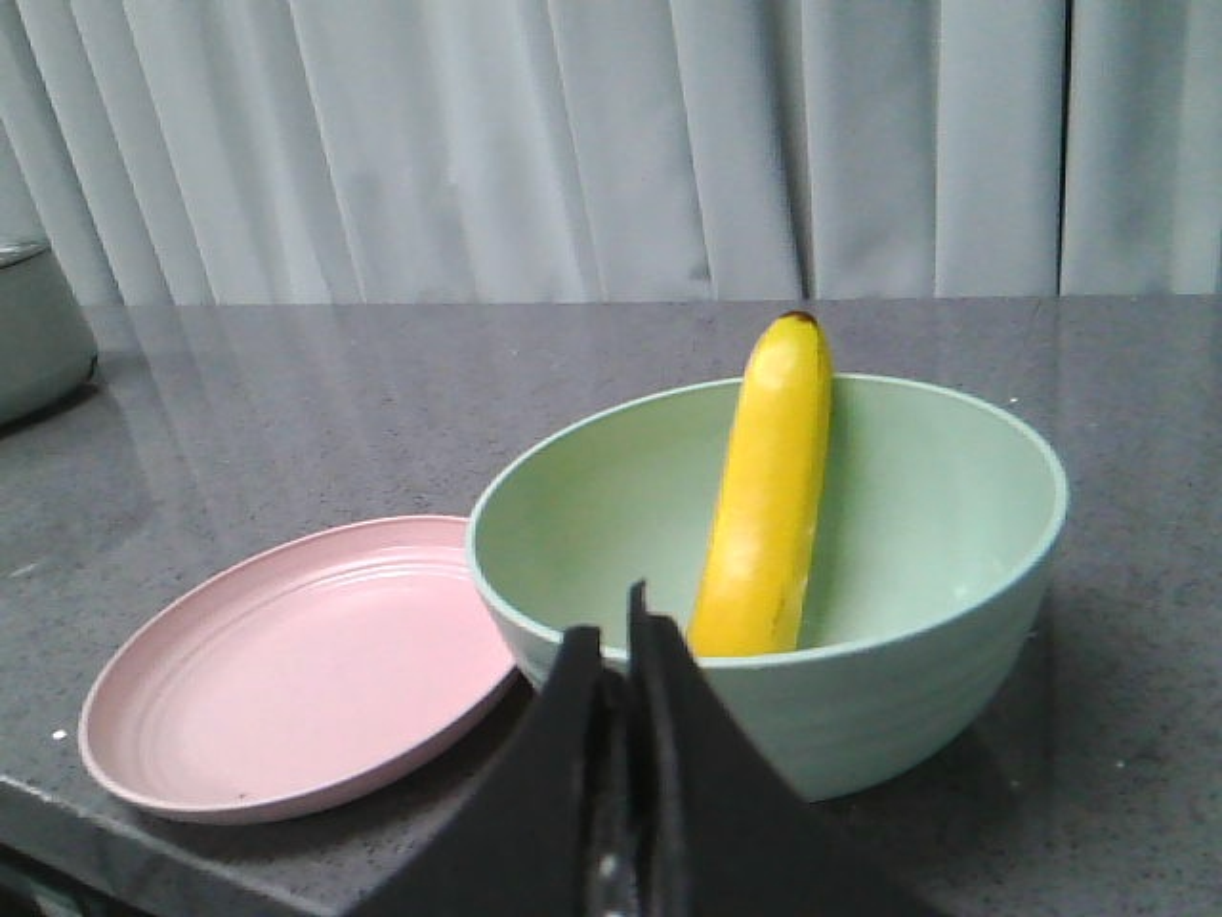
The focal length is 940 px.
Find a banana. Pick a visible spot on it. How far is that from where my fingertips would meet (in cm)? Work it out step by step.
Where the fingertips would meet: at (629, 694), depth ≈ 11.7 cm
Banana: at (762, 497), depth ≈ 36.6 cm
Forward = object depth − fingertip depth = 36.6 − 11.7 = 24.9 cm
Right of the fingertips ≈ 5.8 cm
Down from the fingertips ≈ -0.8 cm
Distance = √(forward² + right² + down²) = √(24.9² + 5.8² + (-0.8)²) = 25.6 cm
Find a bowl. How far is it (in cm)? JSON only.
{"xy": [915, 631], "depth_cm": 24.0}
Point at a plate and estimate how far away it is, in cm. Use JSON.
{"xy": [287, 671], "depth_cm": 43.6}
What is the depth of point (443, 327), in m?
0.934
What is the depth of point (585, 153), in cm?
85.4
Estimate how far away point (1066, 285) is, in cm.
72.3
